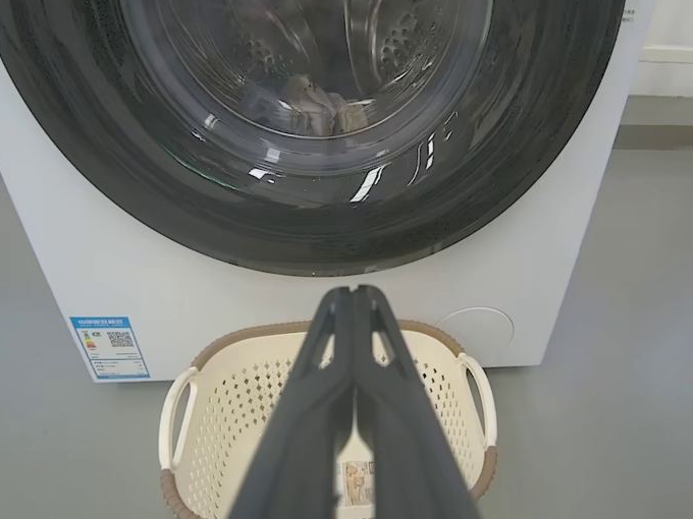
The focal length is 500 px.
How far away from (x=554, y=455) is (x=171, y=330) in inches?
17.56

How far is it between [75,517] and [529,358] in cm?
52.8

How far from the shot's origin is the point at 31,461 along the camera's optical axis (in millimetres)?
568

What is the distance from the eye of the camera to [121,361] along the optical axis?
0.605 meters

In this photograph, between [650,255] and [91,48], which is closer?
[91,48]

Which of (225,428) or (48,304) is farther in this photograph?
(48,304)

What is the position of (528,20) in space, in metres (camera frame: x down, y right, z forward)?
(-0.177, 0.135, 0.348)

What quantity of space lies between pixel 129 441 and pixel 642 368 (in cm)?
63.8

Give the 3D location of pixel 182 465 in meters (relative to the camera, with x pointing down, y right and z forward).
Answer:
(0.175, -0.139, 0.444)

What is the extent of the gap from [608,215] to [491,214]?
65.5 cm

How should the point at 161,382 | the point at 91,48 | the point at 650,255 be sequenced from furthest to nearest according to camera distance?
1. the point at 650,255
2. the point at 161,382
3. the point at 91,48

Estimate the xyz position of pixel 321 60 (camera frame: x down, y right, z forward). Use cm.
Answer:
(-17.1, -2.2, 41.5)

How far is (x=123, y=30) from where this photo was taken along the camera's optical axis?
37.8 cm

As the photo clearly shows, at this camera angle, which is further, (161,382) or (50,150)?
(161,382)

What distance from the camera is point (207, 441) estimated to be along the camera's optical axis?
1.665ft

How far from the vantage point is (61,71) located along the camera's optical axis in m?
0.364

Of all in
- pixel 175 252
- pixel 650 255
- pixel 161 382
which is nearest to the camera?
pixel 175 252

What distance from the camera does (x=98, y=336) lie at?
1.894 ft

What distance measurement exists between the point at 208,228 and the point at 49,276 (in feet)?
0.650

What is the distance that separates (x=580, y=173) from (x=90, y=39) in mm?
438

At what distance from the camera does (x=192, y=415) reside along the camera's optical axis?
0.476 m

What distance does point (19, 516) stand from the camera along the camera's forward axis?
0.521 m

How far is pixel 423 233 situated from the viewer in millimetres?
443
